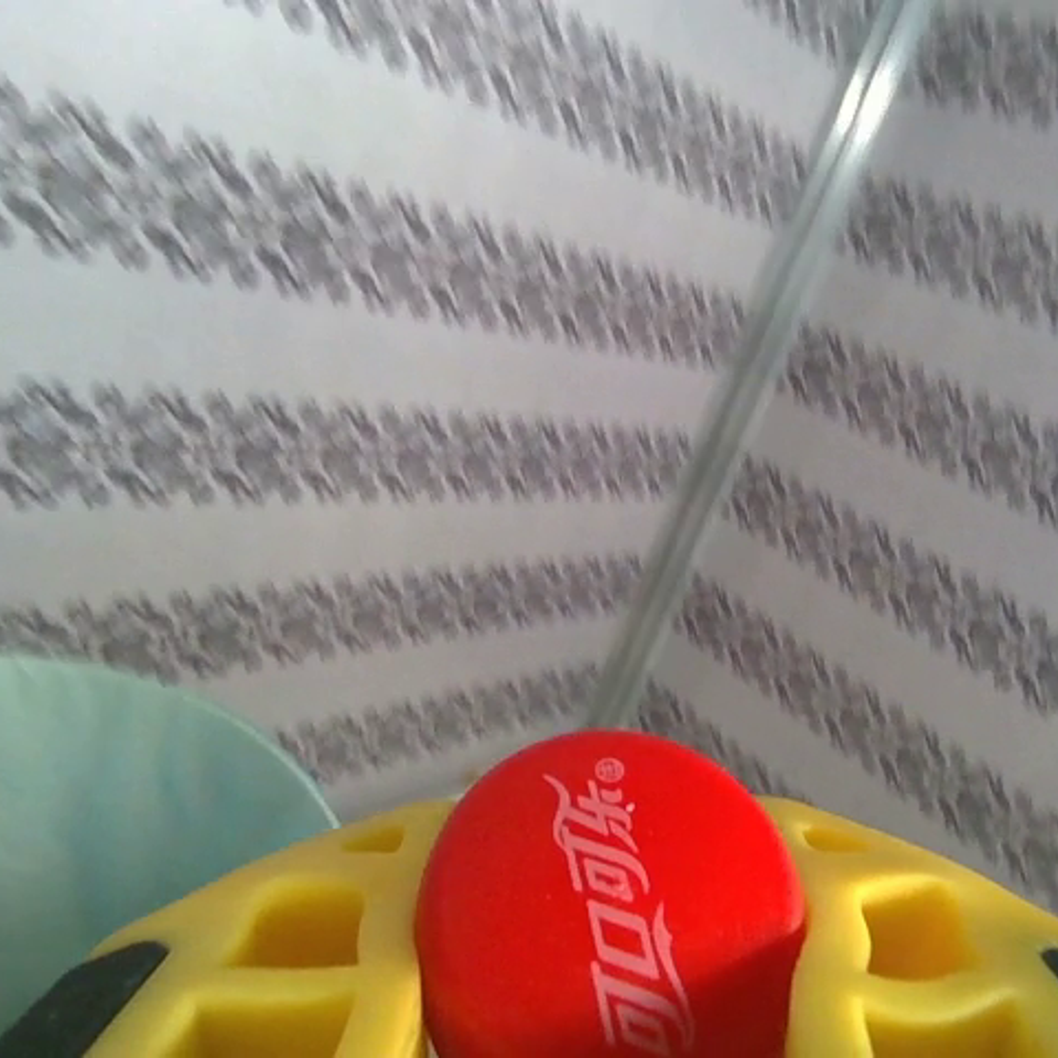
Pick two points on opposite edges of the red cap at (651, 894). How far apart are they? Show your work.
Real span ≈ 3.0 cm
Opposite edges: (419, 894), (803, 894)
Span in the image = 803 - 419 = 384 px
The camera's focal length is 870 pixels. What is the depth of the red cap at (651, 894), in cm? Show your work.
Depth = focal length · real span / span in the image = 870 · 3.0 / 384 = 6.8 cm
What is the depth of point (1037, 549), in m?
0.675
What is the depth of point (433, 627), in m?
0.725
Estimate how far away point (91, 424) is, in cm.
45.9
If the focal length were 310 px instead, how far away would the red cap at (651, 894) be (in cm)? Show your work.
Depth = focal length · real span / span in the image = 310 · 3.0 / 384 = 2.4 cm
